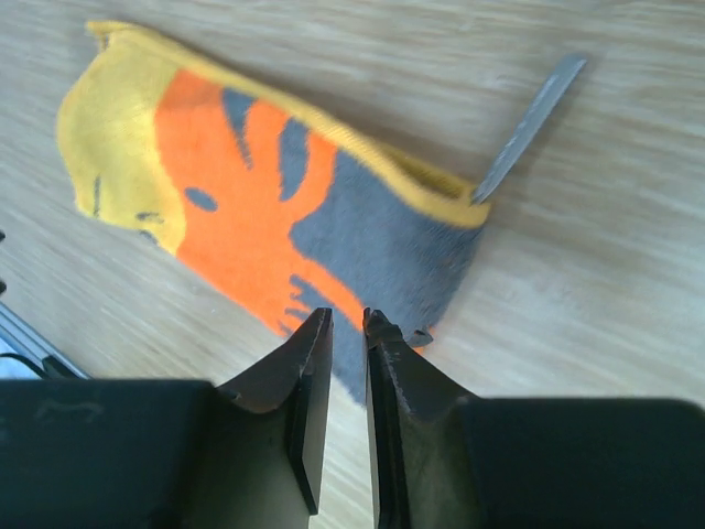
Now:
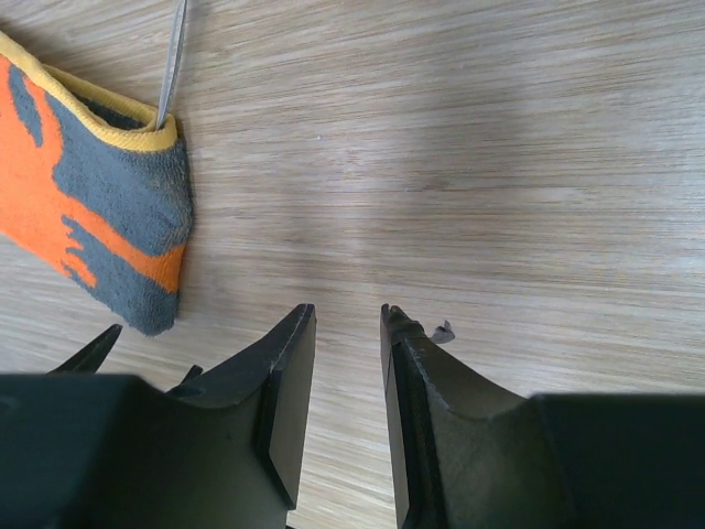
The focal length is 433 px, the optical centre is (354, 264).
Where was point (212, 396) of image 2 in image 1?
on the gripper
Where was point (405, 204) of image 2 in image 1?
hidden
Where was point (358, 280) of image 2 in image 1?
hidden
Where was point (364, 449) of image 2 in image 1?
out of view
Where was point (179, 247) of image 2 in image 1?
hidden
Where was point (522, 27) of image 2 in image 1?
out of view
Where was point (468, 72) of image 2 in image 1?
out of view
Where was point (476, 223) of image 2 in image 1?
out of view
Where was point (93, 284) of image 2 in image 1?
hidden
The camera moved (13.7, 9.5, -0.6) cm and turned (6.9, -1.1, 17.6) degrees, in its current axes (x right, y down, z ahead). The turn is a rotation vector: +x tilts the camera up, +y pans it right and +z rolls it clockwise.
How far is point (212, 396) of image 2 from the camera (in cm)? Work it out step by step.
Same point in image 1: it moves with the camera, so can't triangulate
Depth by eye ≈ 7.1 cm
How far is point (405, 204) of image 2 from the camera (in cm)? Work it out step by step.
Same point in image 1: hidden, so can't triangulate
Depth by eye ≈ 16.6 cm
